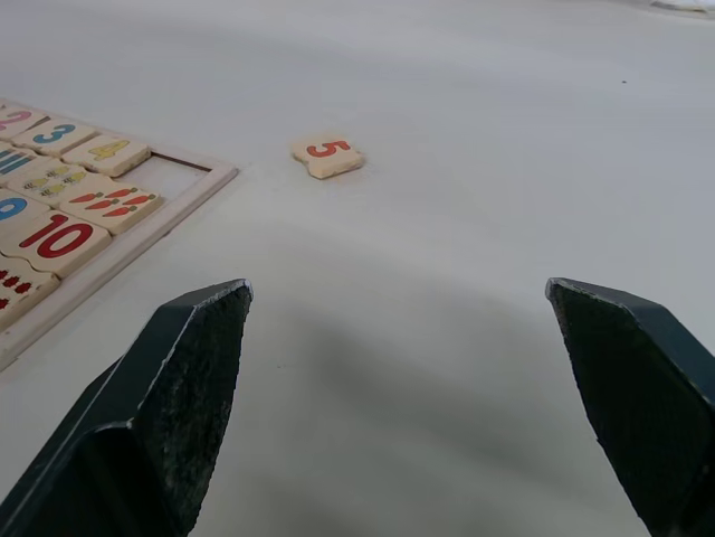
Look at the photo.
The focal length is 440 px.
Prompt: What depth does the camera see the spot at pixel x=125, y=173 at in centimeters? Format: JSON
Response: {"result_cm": 21.4}

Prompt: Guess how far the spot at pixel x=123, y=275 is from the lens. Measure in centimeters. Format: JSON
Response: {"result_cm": 16.4}

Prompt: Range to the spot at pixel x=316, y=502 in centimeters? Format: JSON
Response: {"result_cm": 10.4}

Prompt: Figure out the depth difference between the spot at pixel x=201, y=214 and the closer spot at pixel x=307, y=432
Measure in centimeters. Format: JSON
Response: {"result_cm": 7.3}

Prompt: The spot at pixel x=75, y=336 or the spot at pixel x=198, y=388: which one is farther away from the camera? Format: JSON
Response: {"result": "spot at pixel x=75, y=336"}

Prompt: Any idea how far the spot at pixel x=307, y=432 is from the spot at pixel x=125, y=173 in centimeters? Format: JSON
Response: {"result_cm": 16.5}

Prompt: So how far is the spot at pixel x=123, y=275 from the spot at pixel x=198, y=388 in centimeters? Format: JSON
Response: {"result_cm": 11.3}

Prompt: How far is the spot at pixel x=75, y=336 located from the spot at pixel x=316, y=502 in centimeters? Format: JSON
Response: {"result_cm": 9.9}

